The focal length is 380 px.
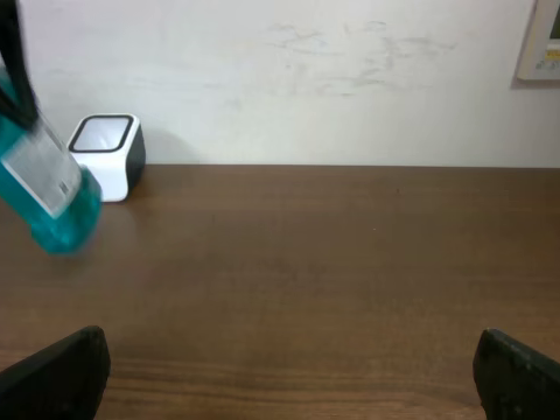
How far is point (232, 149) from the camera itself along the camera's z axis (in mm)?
628

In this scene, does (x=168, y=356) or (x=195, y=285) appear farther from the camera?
(x=195, y=285)

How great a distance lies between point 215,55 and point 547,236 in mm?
499

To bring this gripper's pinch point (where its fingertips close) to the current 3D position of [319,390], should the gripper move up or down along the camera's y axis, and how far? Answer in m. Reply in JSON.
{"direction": "down", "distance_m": 0.094}

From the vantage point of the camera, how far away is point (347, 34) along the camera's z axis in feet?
1.733

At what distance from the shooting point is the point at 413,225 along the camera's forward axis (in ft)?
1.508

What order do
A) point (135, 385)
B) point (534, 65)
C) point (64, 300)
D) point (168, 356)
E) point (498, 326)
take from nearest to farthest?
point (135, 385), point (168, 356), point (498, 326), point (64, 300), point (534, 65)

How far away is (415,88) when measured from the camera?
0.561 meters

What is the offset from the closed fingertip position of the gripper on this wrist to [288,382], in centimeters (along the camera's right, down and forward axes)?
(0.4, 9.1, 18.0)

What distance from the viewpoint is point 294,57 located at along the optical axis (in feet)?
1.801

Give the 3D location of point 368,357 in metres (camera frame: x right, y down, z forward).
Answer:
(0.069, 0.115, 0.292)

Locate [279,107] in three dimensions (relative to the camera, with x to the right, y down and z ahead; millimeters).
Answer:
(0, -158, 588)

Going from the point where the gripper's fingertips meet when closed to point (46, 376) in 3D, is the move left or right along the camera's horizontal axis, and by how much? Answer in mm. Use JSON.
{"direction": "left", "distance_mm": 47}

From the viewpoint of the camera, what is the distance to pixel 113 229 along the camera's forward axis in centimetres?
46.0

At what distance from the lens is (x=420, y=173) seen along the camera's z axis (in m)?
0.596

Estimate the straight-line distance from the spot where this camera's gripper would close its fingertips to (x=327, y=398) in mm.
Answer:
197

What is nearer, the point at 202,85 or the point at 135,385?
the point at 135,385

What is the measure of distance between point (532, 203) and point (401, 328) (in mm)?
325

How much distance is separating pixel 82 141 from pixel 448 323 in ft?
1.634

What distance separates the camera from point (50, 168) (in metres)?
0.279

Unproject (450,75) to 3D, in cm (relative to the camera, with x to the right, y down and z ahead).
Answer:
(25.2, -19.8, 54.8)

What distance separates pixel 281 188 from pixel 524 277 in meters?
0.320

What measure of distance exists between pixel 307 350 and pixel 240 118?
40.3cm

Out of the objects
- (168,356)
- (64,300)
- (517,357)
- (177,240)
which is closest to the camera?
(517,357)

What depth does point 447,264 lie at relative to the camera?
1.293ft

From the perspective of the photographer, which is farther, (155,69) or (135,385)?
(155,69)

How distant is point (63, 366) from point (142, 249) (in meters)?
0.363
